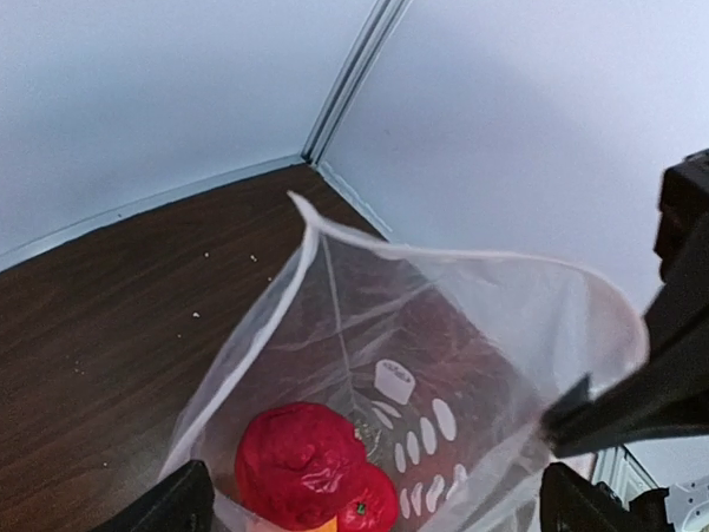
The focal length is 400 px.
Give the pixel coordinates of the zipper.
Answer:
(480, 258)

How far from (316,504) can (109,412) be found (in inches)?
9.17

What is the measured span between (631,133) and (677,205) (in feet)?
1.391

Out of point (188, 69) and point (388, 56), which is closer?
point (188, 69)

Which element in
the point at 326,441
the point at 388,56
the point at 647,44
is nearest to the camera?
the point at 326,441

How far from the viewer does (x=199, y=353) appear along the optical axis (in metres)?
0.372

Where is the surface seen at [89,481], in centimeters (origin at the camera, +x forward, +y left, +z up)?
(24.5, 22.3, -17.4)

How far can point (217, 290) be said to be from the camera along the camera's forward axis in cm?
42.9

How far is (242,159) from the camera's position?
58.5 centimetres

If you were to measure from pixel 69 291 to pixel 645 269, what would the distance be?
714 millimetres

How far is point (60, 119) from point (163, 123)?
13.2 centimetres

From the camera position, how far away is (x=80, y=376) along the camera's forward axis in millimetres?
297

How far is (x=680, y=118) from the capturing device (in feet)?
1.173

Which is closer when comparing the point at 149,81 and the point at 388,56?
the point at 149,81

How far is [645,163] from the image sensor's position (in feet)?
1.336

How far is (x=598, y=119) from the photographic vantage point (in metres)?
0.426

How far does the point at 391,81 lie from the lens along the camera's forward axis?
0.581 m

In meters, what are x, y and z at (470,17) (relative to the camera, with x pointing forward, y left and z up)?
(0.472, -0.159, 0.355)
